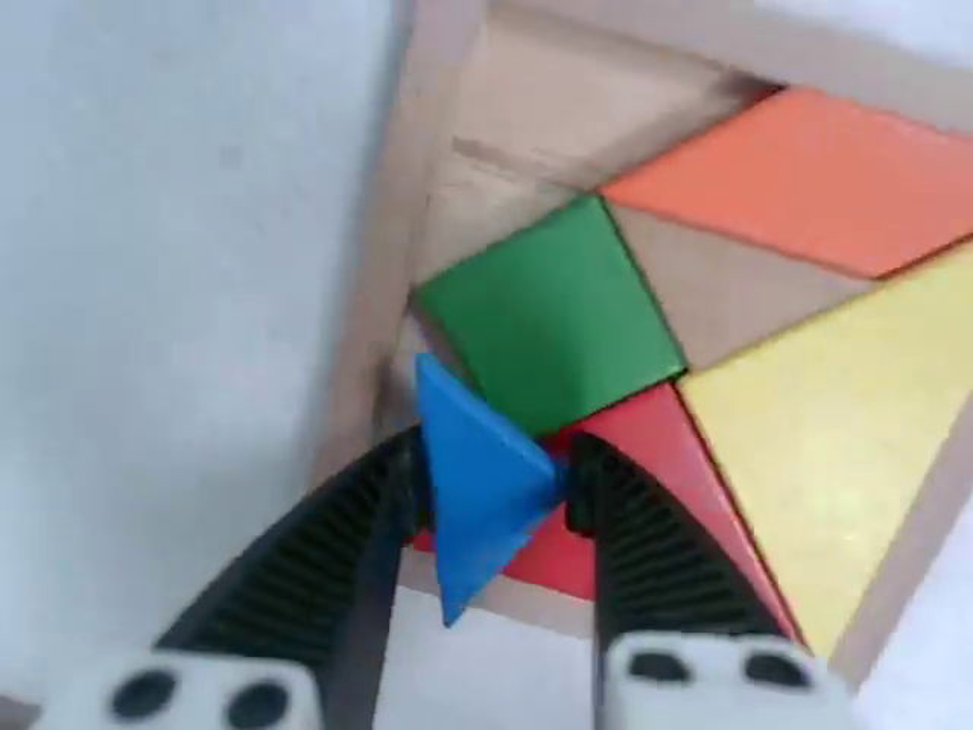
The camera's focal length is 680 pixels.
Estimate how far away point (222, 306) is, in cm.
13.5
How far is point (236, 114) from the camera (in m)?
0.12
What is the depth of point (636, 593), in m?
0.09
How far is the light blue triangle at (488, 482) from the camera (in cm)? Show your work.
Actual size ≈ 2.3 cm
Edge pixels: (431, 490), (561, 474)
Apparent size = √((561 - 431)² + (490 - 474)²) = 131 px
Distance = focal length · actual size / apparent size = 680 · 2.3 / 131 = 11.9 cm
